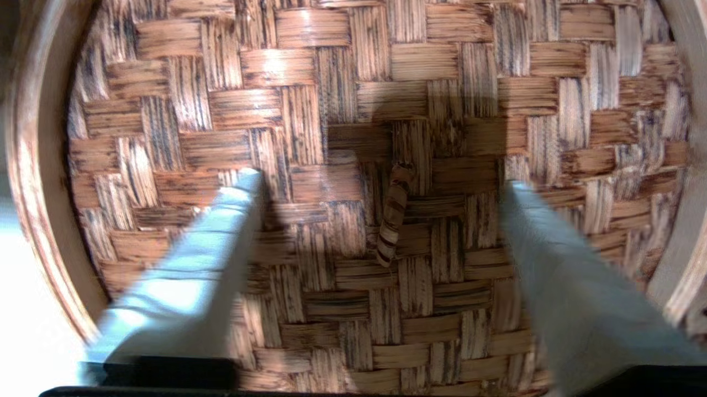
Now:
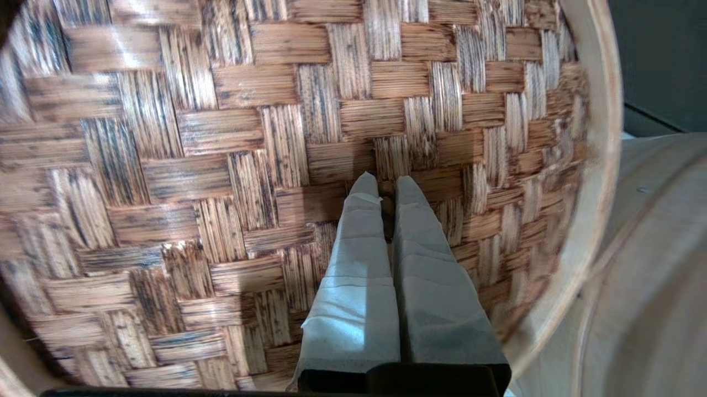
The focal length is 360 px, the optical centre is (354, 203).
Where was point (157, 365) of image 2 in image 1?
out of view
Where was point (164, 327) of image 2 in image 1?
out of view
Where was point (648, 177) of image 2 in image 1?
out of view
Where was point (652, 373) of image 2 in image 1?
out of view
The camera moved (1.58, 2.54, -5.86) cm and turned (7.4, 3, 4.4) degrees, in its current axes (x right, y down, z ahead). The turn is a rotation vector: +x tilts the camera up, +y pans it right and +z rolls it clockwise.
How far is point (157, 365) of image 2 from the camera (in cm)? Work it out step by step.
In image 1: out of view, so can't triangulate
Depth by eye ≈ 13.1 cm
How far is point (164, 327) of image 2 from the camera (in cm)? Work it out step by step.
In image 1: out of view, so can't triangulate
Depth by eye ≈ 13.0 cm
